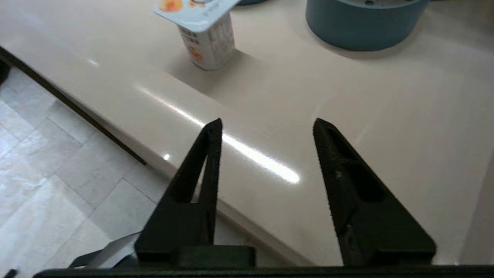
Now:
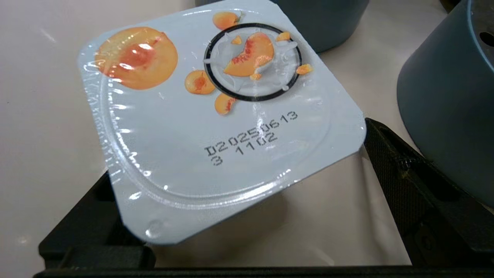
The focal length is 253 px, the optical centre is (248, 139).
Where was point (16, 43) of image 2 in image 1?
[137, 34]
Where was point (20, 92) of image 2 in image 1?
[144, 51]
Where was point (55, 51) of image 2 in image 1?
[153, 34]
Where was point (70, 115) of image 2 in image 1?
[165, 55]
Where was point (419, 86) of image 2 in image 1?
[314, 13]
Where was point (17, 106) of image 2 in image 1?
[144, 56]
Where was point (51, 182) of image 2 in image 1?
[164, 77]
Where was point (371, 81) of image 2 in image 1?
[300, 20]
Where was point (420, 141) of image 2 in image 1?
[322, 40]
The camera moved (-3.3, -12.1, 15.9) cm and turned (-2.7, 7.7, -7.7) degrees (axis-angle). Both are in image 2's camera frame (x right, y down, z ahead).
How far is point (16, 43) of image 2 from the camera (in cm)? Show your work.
Match in image 1: (137, 34)
Lens distortion: small
Corrected for the turn = (137, 34) rotated by (2.7, -7.7, 7.7) degrees = (108, -6)
Shift in x = 108 - 16 = 92 px
Pixels from centre = 108 - 248 = -140 px
Depth = (focal length * move right - pixels from centre * move ahead) / shift = (253 * (-3.3) - (-140) * 15.9) / 92 = (-834.9 - (-2226)) / 92 = 1391.1 / 92 = 15.1 cm
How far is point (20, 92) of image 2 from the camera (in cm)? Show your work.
Match in image 1: (144, 51)
Lens distortion: small
Corrected for the turn = (144, 51) rotated by (2.7, -7.7, 7.7) degrees = (114, 14)
Shift in x = 114 - 20 = 94 px
Pixels from centre = 114 - 248 = -134 px
Depth = (focal length * move right - pixels from centre * move ahead) / shift = (253 * (-3.3) - (-134) * 15.9) / 94 = (-834.9 - (-2130.6)) / 94 = 1295.7 / 94 = 13.8 cm
